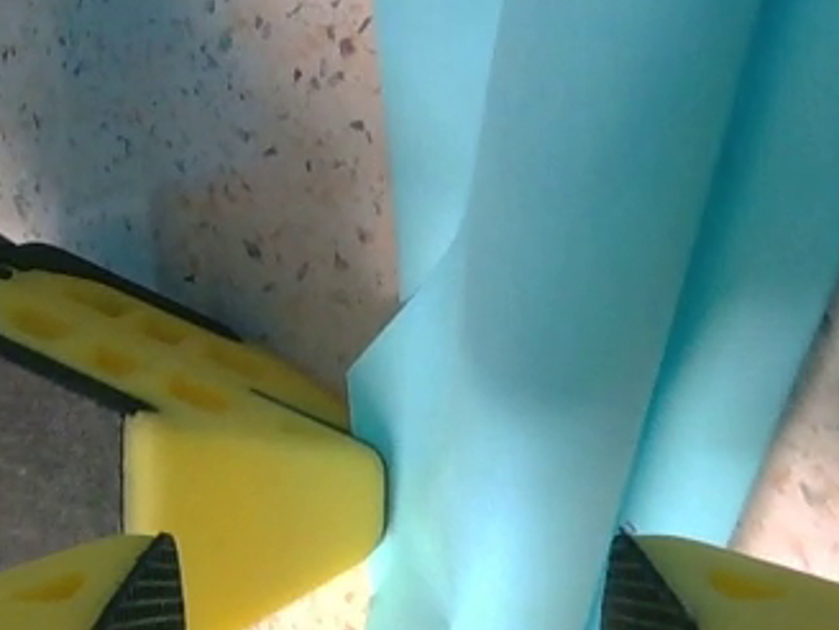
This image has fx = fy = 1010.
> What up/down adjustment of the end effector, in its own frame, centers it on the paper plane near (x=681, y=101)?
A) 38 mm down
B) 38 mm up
B
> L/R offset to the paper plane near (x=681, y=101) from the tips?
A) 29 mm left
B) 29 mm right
B
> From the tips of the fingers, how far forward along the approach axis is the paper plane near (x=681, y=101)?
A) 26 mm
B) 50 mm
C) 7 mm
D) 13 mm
A
